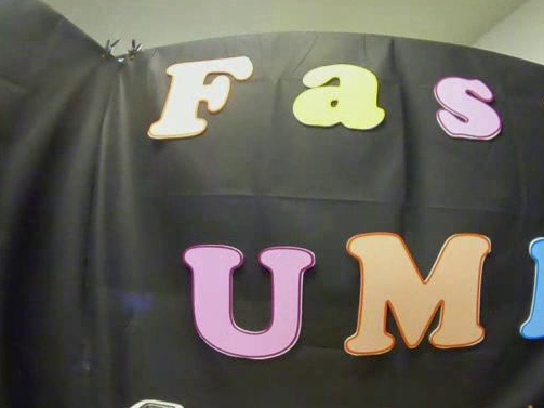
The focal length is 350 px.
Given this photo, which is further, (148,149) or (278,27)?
(278,27)

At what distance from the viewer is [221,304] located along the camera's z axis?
2.439ft

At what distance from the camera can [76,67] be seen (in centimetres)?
85.8

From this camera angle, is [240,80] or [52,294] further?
[240,80]

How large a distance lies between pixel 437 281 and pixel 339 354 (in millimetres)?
289

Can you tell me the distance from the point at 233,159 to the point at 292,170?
14.8cm

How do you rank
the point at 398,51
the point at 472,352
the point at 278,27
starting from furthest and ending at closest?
the point at 278,27 > the point at 398,51 > the point at 472,352

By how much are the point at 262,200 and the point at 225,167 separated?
0.442 ft

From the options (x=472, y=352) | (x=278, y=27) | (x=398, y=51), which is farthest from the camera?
(x=278, y=27)

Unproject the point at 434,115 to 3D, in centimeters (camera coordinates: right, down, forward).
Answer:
(39.8, -27.0, 78.2)

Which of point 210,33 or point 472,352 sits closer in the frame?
point 472,352

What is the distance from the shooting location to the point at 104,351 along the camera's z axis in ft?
2.421

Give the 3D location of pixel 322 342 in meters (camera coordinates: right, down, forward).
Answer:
(0.111, 0.343, 0.695)

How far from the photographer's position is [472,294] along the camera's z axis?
0.667 meters

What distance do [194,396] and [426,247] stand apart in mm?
689

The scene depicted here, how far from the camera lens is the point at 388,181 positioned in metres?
0.757

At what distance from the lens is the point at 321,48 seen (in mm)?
887

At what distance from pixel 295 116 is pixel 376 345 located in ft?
2.103

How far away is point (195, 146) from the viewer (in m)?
0.856

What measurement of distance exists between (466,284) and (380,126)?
0.469 meters

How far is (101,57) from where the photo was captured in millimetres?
957

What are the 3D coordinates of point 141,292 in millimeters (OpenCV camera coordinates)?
(-325, 235, 778)

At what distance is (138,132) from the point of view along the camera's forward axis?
894mm
